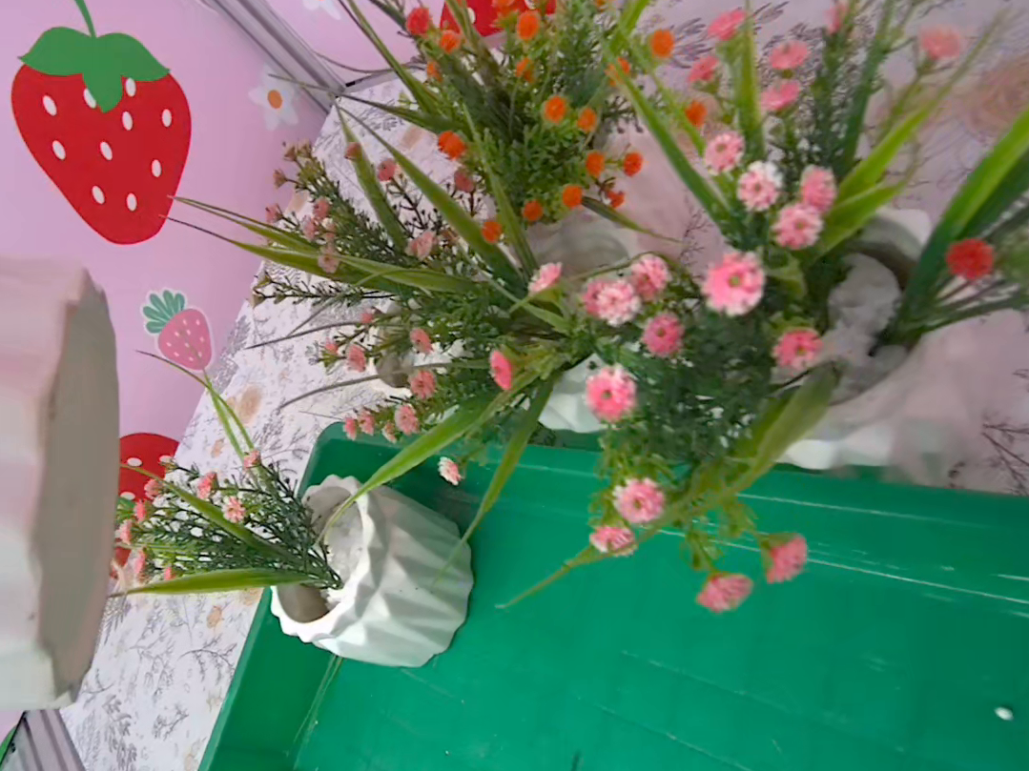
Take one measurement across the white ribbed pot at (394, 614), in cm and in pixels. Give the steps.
Physical size ≈ 9.4 cm
Edges: (330, 651), (449, 521)
Size in pixels = √((449 - 330)² + (651 - 521)²) = 176 px
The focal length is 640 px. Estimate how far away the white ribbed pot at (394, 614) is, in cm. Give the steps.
Depth = focal length · physical size / size in pixels = 640 · 9.4 / 176 = 34.2 cm
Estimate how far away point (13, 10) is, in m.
0.590
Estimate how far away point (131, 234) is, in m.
0.694
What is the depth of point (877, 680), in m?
0.237
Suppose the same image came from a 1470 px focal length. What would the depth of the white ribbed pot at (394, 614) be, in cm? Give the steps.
Depth = focal length · physical size / size in pixels = 1470 · 9.4 / 176 = 78.5 cm
